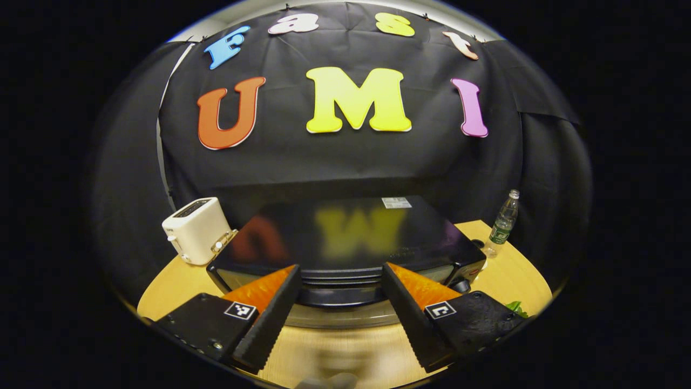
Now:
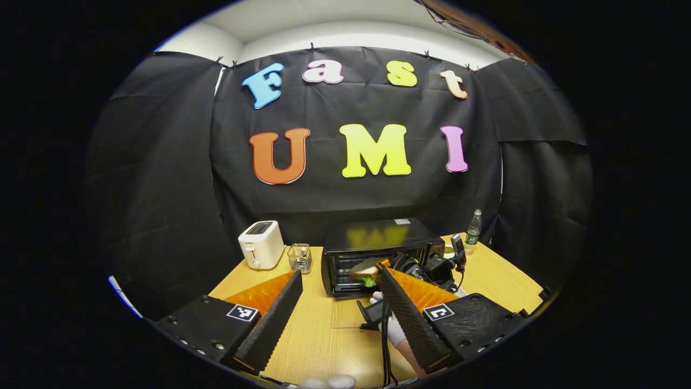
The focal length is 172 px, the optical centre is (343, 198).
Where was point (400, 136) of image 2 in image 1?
[394, 82]
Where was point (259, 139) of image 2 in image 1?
[206, 98]
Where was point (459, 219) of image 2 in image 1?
[475, 202]
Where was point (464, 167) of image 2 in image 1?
[484, 132]
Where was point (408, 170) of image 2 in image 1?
[407, 126]
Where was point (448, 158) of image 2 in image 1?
[464, 116]
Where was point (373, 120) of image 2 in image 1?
[356, 64]
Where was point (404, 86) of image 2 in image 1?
[398, 34]
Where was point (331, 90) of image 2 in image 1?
[301, 38]
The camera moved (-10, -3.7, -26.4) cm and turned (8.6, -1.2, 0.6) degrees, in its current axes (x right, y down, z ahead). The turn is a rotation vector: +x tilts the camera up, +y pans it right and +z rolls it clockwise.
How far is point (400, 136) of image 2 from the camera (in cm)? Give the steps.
Match in image 1: (394, 82)
Lens distortion: too large to triangulate
Estimated depth ≈ 77.0 cm
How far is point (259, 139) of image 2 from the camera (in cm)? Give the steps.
Match in image 1: (206, 98)
Lens distortion: too large to triangulate
Estimated depth ≈ 72.3 cm
